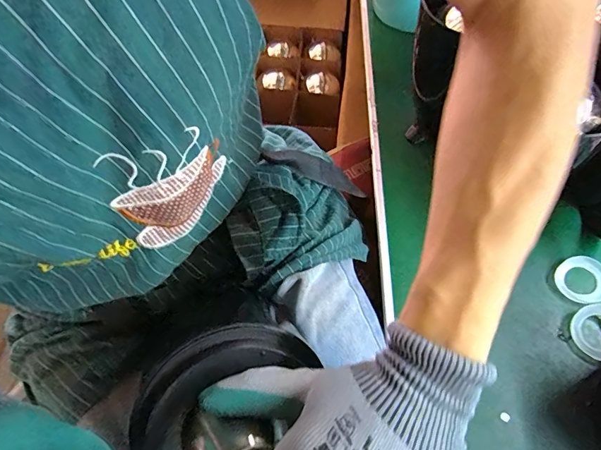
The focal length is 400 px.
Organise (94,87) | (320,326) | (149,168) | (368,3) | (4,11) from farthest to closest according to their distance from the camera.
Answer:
(368,3) → (320,326) → (149,168) → (94,87) → (4,11)

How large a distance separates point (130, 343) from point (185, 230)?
159 mm

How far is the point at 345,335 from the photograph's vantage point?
1.172 feet

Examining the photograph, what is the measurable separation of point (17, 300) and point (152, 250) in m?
0.124

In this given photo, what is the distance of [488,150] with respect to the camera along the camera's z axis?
7.89 inches

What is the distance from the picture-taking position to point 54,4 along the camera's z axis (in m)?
0.148

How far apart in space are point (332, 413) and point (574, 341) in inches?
14.27

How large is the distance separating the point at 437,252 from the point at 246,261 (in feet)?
0.647

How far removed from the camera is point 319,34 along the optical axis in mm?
1025

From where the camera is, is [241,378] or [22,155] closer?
[22,155]

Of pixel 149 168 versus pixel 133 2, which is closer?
pixel 133 2

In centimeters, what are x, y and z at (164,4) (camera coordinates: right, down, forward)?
(-5.4, -8.9, 16.7)

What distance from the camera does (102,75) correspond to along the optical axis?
0.173 metres

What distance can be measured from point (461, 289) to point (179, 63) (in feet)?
0.582

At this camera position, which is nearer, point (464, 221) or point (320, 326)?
point (464, 221)

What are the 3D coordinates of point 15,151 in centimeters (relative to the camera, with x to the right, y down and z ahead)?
(-11.9, -3.1, 18.0)

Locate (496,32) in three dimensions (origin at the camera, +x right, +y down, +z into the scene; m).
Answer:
(0.098, -0.096, 0.191)

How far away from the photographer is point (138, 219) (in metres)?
0.261

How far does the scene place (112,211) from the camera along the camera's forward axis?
0.252 m

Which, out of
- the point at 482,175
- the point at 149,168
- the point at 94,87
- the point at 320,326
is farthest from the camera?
the point at 320,326

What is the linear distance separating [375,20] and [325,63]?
0.327 metres

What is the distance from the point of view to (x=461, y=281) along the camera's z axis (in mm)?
204

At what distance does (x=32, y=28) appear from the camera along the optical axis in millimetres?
151
